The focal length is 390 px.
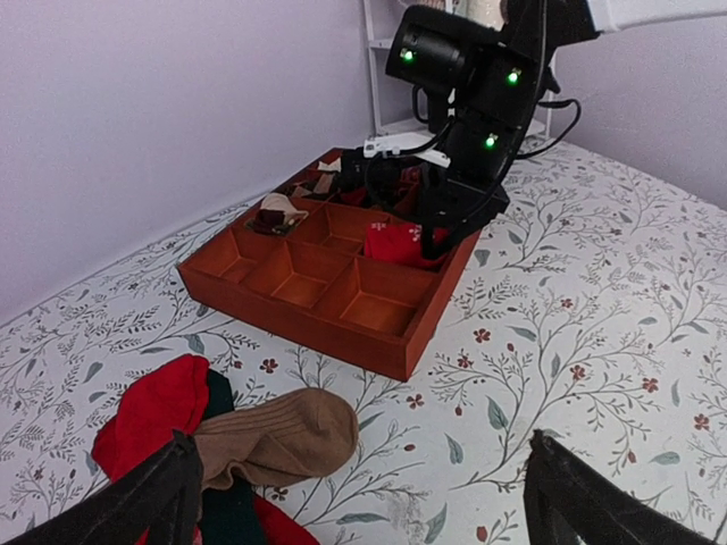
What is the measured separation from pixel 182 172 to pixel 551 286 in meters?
0.54

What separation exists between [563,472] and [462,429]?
21.7 centimetres

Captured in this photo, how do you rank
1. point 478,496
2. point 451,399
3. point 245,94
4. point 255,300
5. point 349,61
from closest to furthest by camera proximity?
point 478,496
point 451,399
point 255,300
point 245,94
point 349,61

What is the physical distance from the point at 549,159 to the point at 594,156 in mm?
115

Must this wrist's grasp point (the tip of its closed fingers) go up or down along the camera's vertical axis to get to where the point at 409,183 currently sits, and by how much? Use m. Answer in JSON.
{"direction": "up", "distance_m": 0.138}

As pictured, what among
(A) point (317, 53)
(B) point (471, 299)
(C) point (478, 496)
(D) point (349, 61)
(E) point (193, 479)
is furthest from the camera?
(D) point (349, 61)

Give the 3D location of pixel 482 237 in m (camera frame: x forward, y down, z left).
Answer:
(0.463, -0.036, -0.151)

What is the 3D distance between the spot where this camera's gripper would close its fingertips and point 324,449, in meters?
0.18

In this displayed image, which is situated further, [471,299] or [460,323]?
[471,299]

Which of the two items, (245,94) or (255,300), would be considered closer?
(255,300)

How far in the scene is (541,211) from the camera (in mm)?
499

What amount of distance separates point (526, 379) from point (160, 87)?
1.909 feet

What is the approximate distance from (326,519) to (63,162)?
54.9 cm

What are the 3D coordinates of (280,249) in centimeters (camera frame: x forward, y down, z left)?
(41.4, -1.9, 8.7)

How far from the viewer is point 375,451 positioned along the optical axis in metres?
0.27

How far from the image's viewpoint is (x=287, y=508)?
0.23m

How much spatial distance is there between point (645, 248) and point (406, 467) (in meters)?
0.41

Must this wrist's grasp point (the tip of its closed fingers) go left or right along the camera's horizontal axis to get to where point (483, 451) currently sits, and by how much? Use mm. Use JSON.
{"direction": "right", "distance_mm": 91}

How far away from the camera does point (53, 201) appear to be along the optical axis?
1.435 feet

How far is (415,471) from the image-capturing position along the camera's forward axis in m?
0.25

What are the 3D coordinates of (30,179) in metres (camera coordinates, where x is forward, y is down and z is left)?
(0.401, -0.123, 0.467)

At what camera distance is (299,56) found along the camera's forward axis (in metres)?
0.57

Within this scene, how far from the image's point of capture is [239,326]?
0.38m

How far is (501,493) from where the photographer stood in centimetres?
22.6

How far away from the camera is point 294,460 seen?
0.25 m

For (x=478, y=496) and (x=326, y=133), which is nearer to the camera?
(x=478, y=496)

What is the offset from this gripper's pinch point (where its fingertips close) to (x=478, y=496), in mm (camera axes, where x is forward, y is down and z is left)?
(133, 107, -82)
